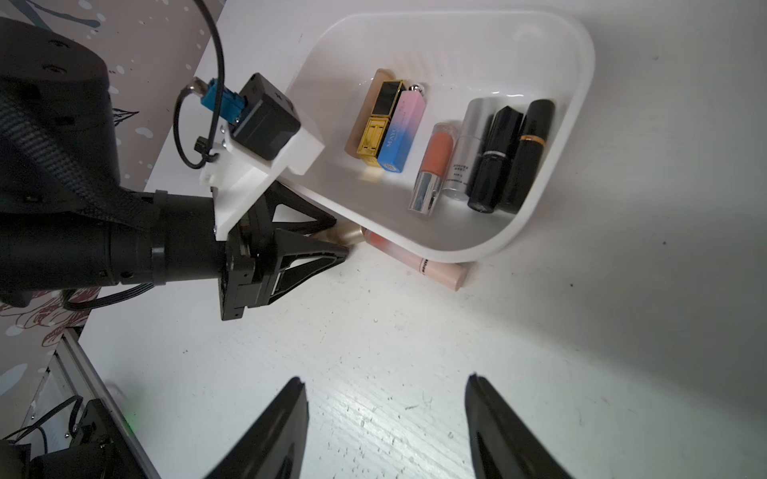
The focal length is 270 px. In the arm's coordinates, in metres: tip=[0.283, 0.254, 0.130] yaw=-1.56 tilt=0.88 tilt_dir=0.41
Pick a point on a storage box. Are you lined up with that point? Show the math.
Storage box: pixel (580, 82)
Where the gripper would land if lowered vertically: (454, 361)
Offset right in the image ≈ 0.093 m
Offset up in the image ≈ 0.141 m
Image right, in the arm's axes = (cos(yaw), sin(yaw)) = (cos(-1.56), sin(-1.56)) = (0.011, -1.000)
Image up, in the arm's axes = (-sin(yaw), cos(yaw)) = (1.000, 0.011)
Move = offset right * image right + offset up * image up = 0.093 * (0.011, -1.000) + 0.141 * (1.000, 0.011) = (0.142, -0.091) m
Target = tip + move = (0.283, 0.254) + (0.142, -0.091) = (0.425, 0.163) m
Length of the move = sqrt(0.142^2 + (-0.091)^2) = 0.169 m
Lined up (within 0.02 m)? 0.169 >= 0.02, so no
